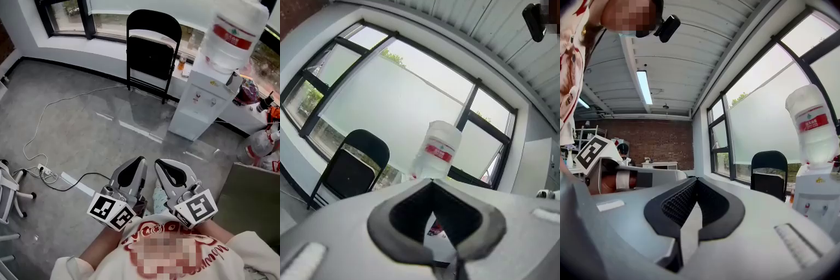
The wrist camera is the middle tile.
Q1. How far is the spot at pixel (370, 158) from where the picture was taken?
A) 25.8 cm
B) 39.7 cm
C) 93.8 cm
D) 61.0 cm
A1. C

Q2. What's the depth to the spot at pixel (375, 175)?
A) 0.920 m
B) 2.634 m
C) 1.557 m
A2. A

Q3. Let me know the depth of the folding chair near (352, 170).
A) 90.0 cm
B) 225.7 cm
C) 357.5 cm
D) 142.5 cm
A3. A

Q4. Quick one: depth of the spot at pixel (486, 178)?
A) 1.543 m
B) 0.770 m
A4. A

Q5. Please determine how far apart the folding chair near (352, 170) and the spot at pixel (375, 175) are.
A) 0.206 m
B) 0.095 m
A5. A

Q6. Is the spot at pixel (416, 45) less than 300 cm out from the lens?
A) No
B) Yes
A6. B

